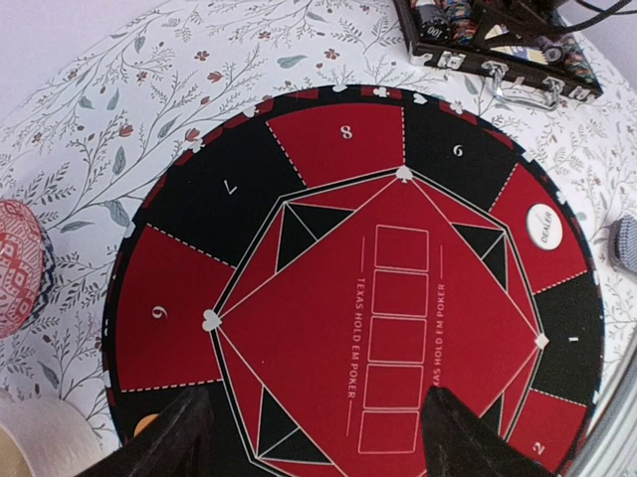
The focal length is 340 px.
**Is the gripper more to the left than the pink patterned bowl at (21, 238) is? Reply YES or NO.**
NO.

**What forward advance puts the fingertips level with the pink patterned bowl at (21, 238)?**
145 millimeters.

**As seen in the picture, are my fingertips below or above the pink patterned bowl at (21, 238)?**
Below.

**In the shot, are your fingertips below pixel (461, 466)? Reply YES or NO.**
NO.

